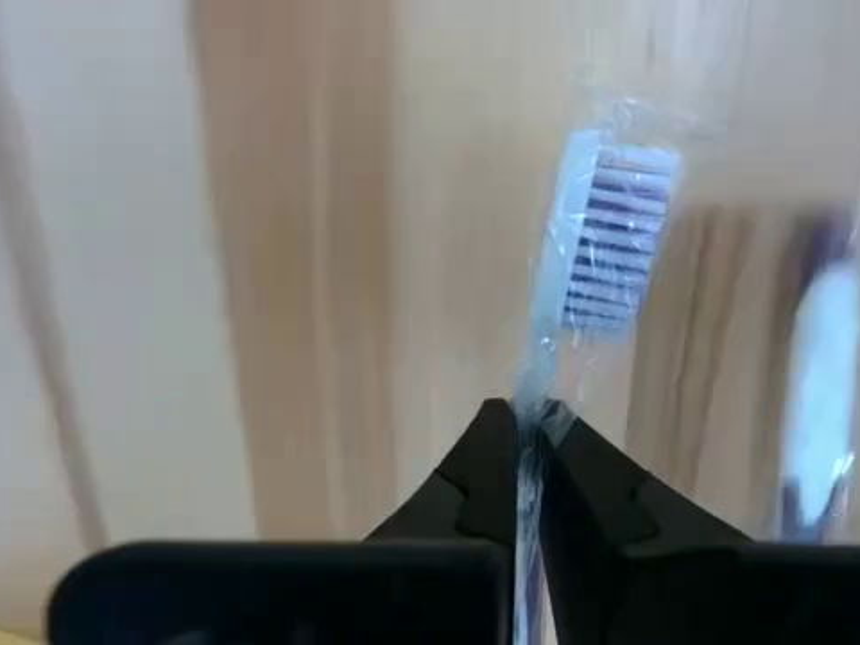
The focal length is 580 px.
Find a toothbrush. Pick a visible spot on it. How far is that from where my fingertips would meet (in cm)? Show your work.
Where the fingertips would meet: at (526, 423), depth ≈ 10.9 cm
Toothbrush: at (817, 457), depth ≈ 14.1 cm
Forward = object depth - fingertip depth = 14.1 - 10.9 = 3.2 cm
Right of the fingertips ≈ 7.5 cm
Down from the fingertips ≈ 1.4 cm
Distance = sqrt(forward^2 + right^2 + down^2) = sqrt(3.2^2 + 7.5^2 + 1.4^2) = 8.3 cm
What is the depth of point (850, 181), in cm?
11.9
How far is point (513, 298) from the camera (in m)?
0.126
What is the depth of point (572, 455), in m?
0.080
